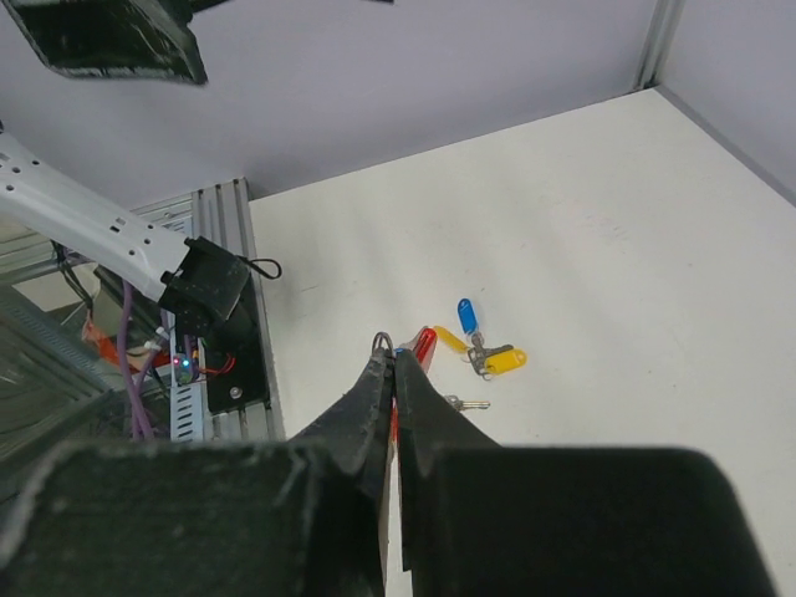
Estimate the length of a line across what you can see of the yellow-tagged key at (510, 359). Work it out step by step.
Physical span ≈ 4.8 cm
Edges: (485, 368), (525, 355)
Span in the image = √((525 − 485)² + (368 − 355)²) = 42 px
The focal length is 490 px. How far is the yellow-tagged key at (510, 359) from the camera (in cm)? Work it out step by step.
Distance from the camera = focal length × physical span ÷ span in the image = 490 × 4.8 ÷ 42 = 56.0 cm
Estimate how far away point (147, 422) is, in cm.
54.2
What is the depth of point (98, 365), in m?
1.048
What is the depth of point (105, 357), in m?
1.034
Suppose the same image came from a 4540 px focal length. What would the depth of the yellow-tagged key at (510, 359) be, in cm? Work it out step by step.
Distance from the camera = focal length × physical span ÷ span in the image = 4540 × 4.8 ÷ 42 = 518.9 cm
